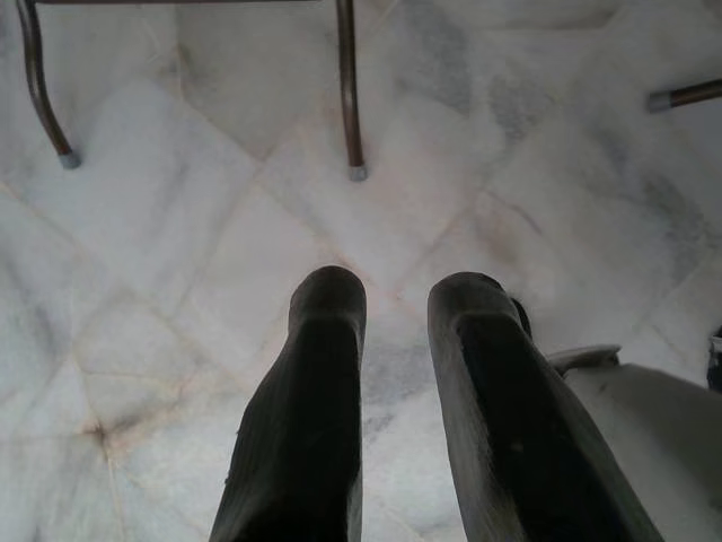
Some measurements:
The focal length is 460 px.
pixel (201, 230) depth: 64.7 centimetres
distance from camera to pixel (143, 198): 65.6 centimetres
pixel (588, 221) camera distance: 58.3 centimetres
